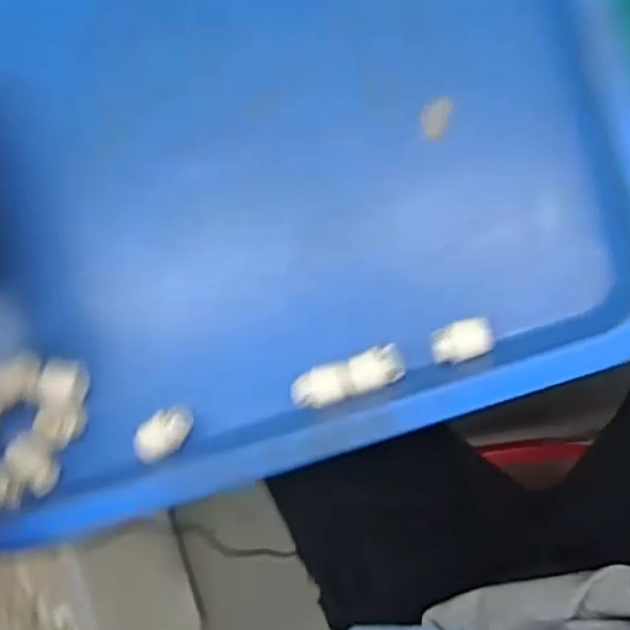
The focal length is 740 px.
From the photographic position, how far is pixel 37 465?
1.363 feet

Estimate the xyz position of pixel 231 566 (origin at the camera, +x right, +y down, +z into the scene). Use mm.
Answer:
(-134, 409, 1152)

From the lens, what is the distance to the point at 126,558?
1070mm

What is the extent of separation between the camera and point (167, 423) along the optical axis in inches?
15.92

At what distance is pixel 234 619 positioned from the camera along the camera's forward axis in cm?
112.3

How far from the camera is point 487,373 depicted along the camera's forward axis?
0.38 metres

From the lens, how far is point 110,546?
105.5 cm

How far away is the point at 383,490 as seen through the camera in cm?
58.0

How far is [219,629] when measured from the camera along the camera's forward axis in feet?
3.66

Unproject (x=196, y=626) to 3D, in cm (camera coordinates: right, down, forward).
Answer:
(-18.7, 49.4, 111.3)

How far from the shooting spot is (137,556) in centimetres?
108.3

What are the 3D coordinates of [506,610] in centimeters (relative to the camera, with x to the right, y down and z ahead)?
(14.0, 21.7, 50.3)
